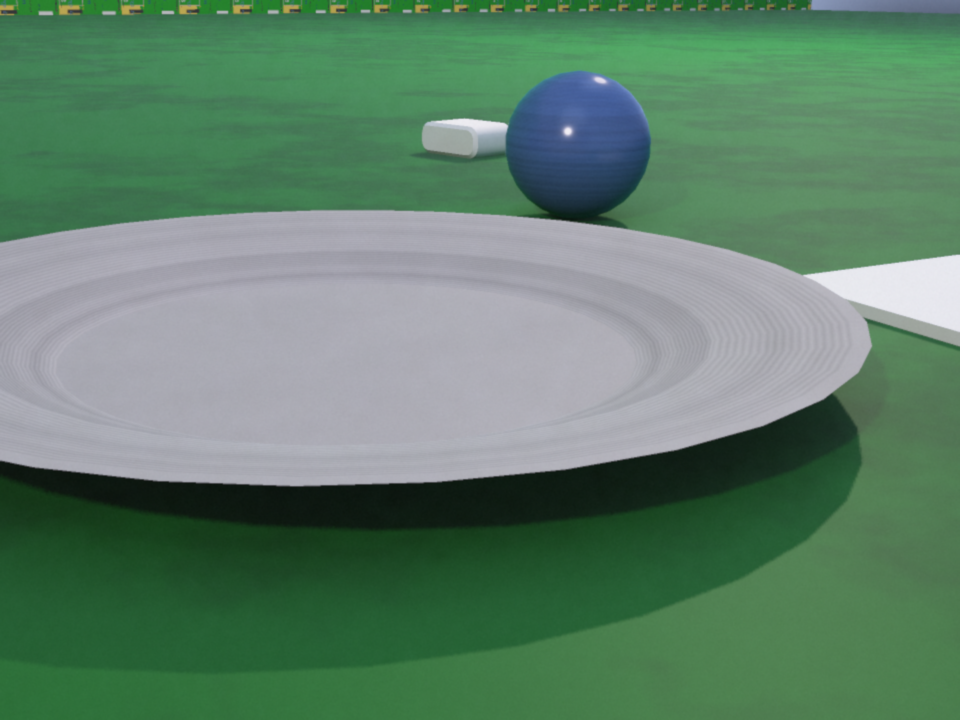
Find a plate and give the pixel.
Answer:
(396,346)

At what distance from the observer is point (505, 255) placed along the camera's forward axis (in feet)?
1.107

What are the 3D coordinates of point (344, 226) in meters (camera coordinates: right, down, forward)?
(-0.038, -0.038, 0.357)

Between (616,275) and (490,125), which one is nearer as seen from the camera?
(616,275)

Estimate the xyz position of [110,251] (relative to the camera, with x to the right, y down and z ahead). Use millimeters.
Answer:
(-95, -28, 324)

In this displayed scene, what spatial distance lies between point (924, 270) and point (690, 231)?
91mm

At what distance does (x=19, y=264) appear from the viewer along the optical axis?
0.999 ft

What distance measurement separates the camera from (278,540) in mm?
187

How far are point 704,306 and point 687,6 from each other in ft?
14.716

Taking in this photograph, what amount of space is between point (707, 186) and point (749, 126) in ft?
0.822

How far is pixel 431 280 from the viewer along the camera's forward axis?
0.331 metres

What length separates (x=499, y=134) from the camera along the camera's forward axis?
604 millimetres

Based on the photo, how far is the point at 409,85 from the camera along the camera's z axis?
102.4 cm

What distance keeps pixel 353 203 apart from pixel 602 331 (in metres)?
0.207

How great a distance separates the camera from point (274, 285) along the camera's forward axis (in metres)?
0.326

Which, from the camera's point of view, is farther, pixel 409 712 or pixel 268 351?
pixel 268 351

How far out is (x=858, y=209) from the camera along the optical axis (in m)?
0.478

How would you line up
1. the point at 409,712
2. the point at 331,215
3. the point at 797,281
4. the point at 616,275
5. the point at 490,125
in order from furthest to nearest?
the point at 490,125, the point at 331,215, the point at 616,275, the point at 797,281, the point at 409,712
